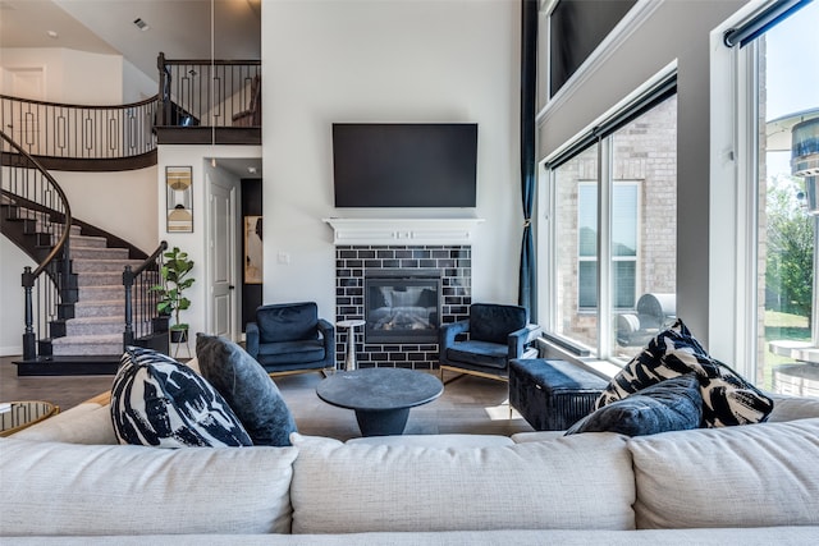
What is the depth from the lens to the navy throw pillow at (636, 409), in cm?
97.9
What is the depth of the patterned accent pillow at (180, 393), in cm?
97.3
